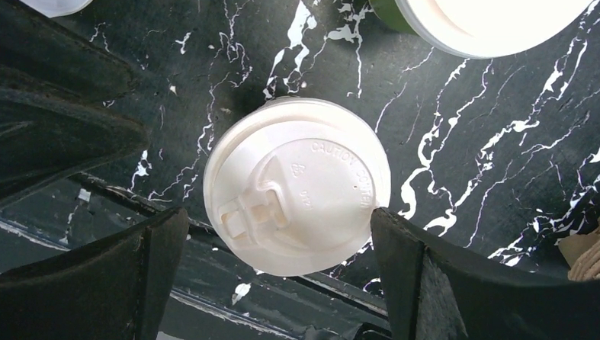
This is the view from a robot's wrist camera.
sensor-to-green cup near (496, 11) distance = 13 centimeters
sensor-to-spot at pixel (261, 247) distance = 15 centimeters
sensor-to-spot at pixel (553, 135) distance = 28 centimeters
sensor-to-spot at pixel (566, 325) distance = 5 centimeters
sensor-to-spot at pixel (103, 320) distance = 8 centimeters
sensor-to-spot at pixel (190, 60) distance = 24 centimeters
